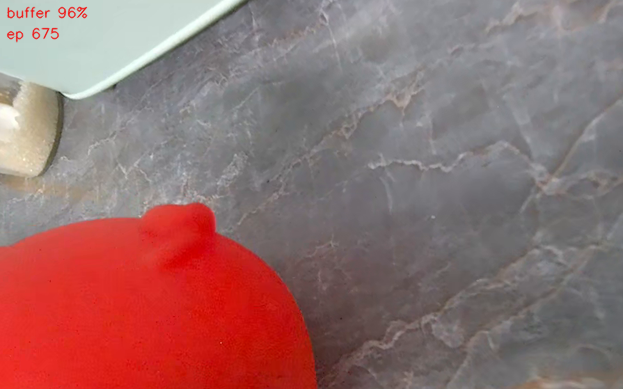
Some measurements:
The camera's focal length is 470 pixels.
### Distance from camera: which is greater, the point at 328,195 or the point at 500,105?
point at 328,195

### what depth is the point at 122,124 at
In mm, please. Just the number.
281

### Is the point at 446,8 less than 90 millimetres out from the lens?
No.

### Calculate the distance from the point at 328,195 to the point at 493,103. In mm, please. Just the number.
64

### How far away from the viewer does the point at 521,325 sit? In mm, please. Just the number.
116

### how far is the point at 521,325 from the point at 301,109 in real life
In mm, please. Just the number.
109

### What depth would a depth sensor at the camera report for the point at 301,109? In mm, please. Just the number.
184

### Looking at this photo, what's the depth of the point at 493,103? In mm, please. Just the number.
131

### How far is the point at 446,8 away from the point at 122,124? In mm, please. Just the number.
201

